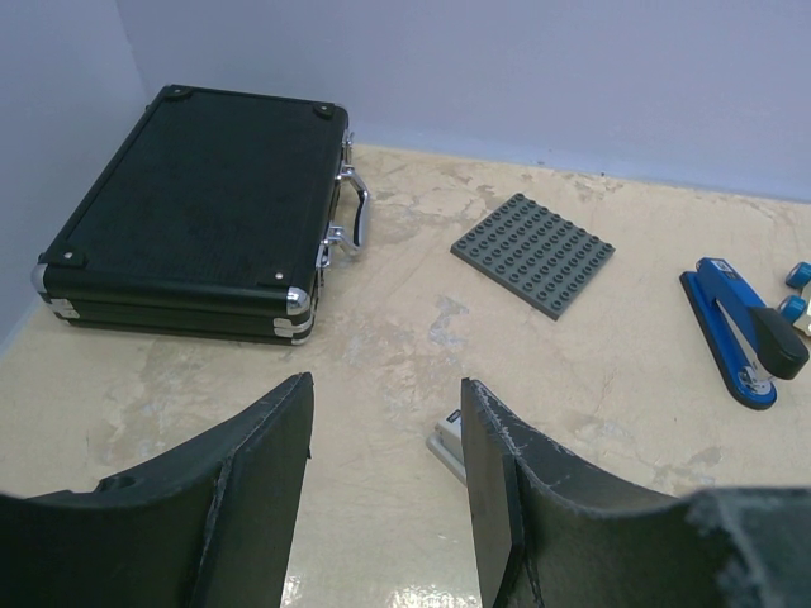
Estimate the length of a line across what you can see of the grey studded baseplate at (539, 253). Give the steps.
Real size ≈ 12.6 cm
Edge pixels: (485, 218), (586, 284)
Apparent size = √((586 − 485)² + (284 − 218)²) = 121 px
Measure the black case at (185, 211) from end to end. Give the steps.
Real size ≈ 23.9 cm
Edge pixels: (84, 200), (364, 233)
Apparent size = √((364 − 84)² + (233 − 200)²) = 282 px
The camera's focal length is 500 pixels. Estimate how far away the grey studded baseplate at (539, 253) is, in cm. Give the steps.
Distance from the camera = focal length × real size ÷ apparent size = 500 × 12.6 ÷ 121 = 52.1 cm
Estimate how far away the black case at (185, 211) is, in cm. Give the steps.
Distance from the camera = focal length × real size ÷ apparent size = 500 × 23.9 ÷ 282 = 42.4 cm
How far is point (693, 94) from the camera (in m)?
0.56
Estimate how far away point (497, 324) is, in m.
0.45
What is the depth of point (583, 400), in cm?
41.0
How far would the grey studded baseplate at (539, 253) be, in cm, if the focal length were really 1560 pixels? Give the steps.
Distance from the camera = focal length × real size ÷ apparent size = 1560 × 12.6 ÷ 121 = 162.4 cm
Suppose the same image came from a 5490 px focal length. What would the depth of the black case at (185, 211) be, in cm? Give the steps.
Distance from the camera = focal length × real size ÷ apparent size = 5490 × 23.9 ÷ 282 = 465.3 cm
